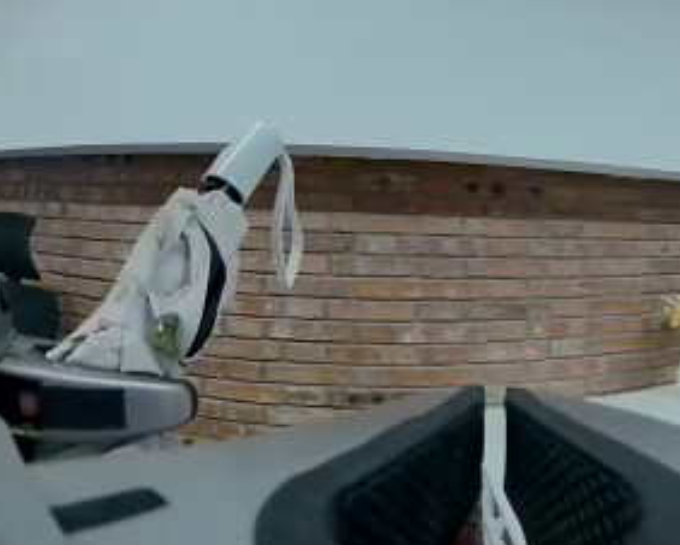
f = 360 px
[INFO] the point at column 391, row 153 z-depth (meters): 0.90
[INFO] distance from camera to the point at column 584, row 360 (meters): 0.89
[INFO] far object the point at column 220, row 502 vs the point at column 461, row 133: point at column 461, row 133
